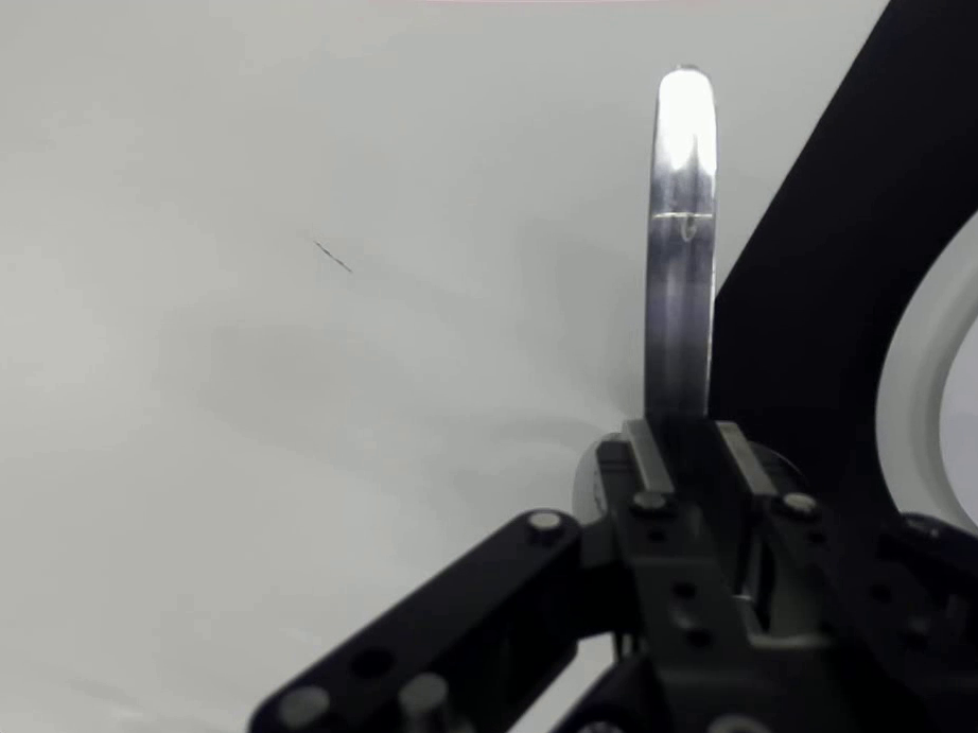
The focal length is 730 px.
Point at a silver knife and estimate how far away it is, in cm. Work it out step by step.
Position in the image: (679, 308)
Opposite edges: (674, 415), (688, 68)
Apparent size = √((688 − 674)² + (415 − 68)²) = 347 px
Actual size ≈ 7.7 cm
Distance = focal length × actual size ÷ apparent size = 730 × 7.7 ÷ 347 = 16.2 cm
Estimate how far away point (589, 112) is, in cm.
28.0
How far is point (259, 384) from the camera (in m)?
0.38
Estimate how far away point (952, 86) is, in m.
0.26
